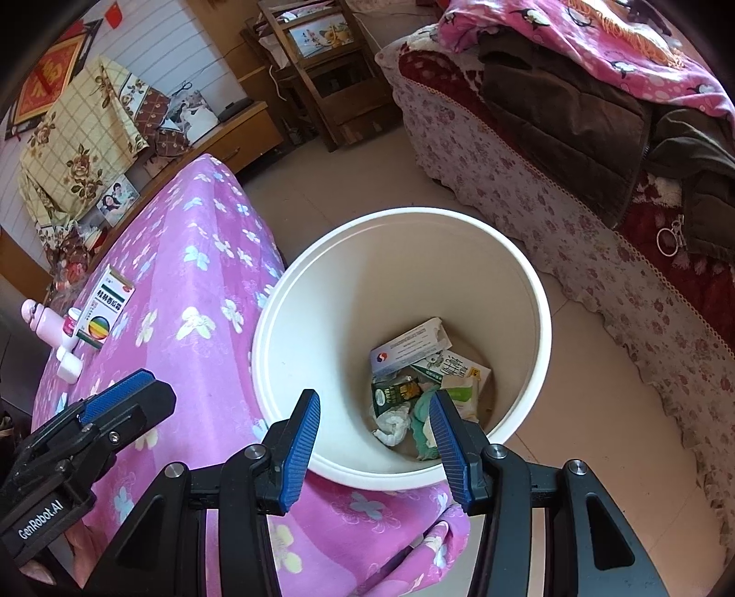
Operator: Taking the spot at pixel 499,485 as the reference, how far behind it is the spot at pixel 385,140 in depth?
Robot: I'd say 104.2 centimetres.
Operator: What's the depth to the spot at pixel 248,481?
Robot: Somewhere near 6.3 centimetres.
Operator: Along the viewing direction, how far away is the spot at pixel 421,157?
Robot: Looks like 76.4 centimetres.
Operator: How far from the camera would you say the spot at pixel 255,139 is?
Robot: It's roughly 110.0 centimetres from the lens.
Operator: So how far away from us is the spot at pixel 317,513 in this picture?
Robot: I'd estimate 17.5 centimetres.
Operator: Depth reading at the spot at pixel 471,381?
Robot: 37.2 centimetres from the camera.
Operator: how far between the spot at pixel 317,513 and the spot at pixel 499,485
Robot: Looks like 16.6 centimetres.
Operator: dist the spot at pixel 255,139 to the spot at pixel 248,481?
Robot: Approximately 151.9 centimetres.
